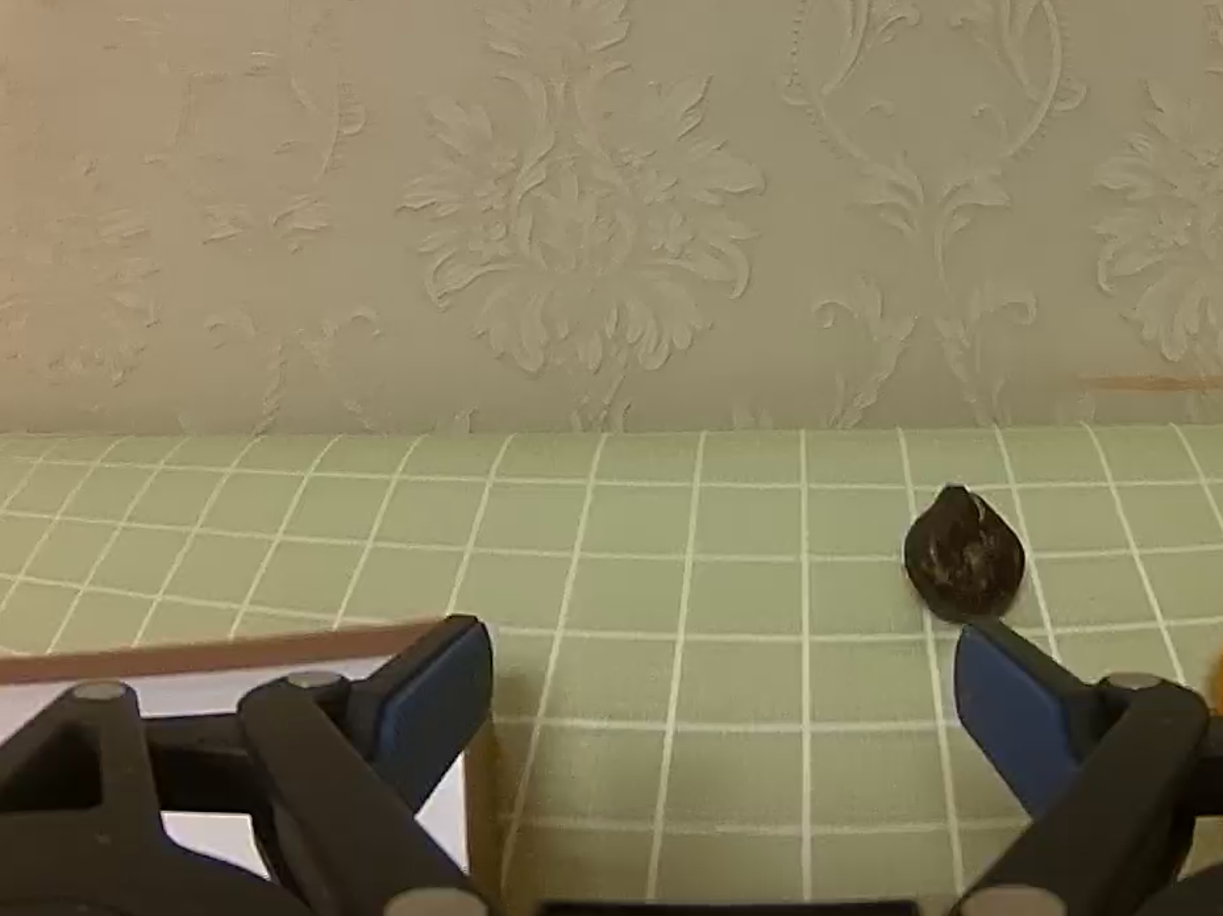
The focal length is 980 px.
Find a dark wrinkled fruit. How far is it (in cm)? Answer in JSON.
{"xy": [964, 552], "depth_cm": 28.7}
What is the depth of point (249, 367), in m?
0.399
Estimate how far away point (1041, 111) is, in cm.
33.3
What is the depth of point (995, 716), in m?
0.122
